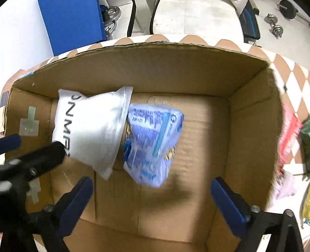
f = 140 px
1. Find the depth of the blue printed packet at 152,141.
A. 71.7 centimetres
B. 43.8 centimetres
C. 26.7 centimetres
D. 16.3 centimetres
D. 16.3 centimetres
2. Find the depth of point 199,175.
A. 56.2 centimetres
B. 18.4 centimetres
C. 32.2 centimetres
B. 18.4 centimetres
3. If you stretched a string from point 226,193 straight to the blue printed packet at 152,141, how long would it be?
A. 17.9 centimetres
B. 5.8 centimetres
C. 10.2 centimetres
C. 10.2 centimetres
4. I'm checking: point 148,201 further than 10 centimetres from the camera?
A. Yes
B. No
A. Yes
